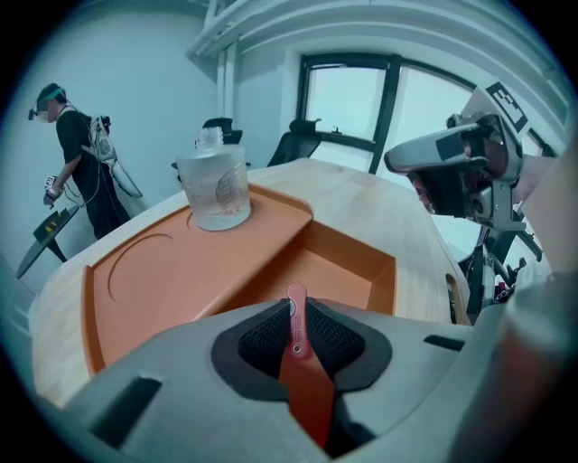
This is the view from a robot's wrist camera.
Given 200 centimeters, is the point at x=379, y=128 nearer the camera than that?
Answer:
yes
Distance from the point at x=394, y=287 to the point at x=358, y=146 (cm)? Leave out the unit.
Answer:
140.1
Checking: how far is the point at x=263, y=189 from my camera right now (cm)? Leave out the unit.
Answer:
18.4
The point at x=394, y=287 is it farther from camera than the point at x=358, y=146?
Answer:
no
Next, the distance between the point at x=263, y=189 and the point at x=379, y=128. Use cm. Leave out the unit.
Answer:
132.6
